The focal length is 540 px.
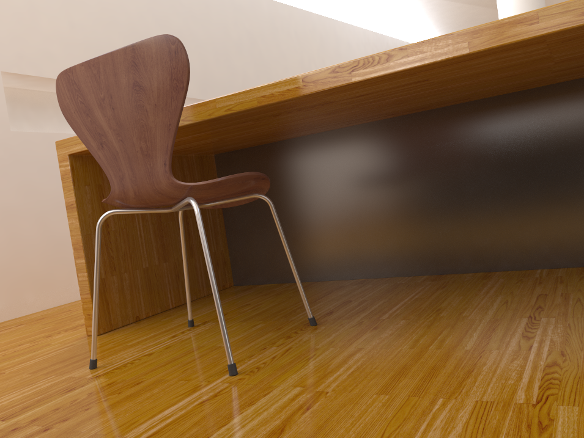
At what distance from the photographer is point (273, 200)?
2.14 m

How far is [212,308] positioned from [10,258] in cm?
103

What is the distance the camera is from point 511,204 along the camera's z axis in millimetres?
1719

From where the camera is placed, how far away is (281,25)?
4593mm

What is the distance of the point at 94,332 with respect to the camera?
4.17 feet

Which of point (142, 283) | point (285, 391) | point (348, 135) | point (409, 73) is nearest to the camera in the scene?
point (285, 391)

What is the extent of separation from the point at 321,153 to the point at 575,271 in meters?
0.93

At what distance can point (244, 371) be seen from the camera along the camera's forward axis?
1.09 m

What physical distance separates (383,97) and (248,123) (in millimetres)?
381

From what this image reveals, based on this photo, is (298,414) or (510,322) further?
(510,322)

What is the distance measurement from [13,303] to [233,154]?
1.11 meters

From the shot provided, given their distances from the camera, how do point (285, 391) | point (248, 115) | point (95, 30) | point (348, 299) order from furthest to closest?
point (95, 30) > point (348, 299) > point (248, 115) > point (285, 391)

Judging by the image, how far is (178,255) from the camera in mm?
2001

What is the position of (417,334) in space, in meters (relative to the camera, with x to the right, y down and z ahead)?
(0.27, 0.25, 1.18)

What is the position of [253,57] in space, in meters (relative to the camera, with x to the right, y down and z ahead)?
(-0.29, -1.23, 4.14)

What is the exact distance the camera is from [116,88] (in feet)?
3.75

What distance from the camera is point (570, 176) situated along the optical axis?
5.36ft

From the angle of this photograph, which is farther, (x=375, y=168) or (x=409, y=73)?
(x=375, y=168)

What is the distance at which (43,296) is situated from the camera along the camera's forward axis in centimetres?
238

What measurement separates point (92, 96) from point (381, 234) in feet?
3.67

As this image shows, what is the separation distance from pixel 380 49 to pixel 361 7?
55cm

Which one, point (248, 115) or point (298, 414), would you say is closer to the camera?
point (298, 414)

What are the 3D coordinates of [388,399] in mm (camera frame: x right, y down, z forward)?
(149, 281, 843)
